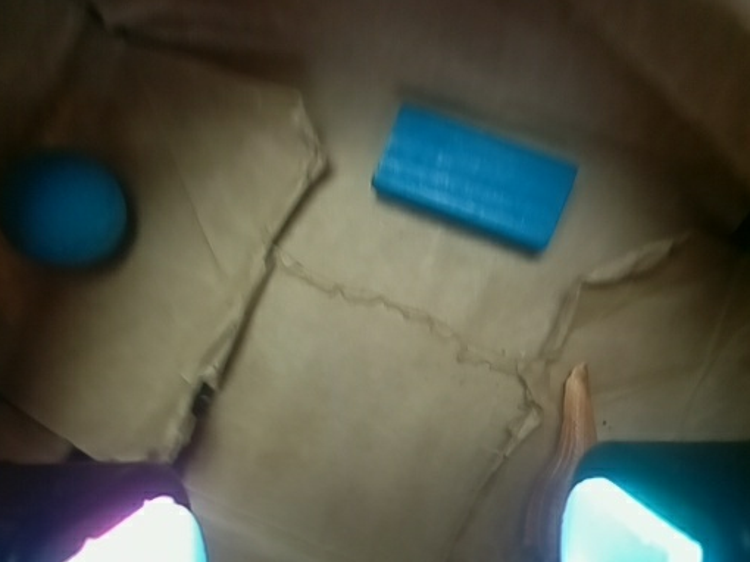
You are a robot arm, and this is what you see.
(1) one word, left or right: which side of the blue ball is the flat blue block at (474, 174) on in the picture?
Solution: right
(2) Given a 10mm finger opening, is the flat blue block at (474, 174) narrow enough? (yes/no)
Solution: no
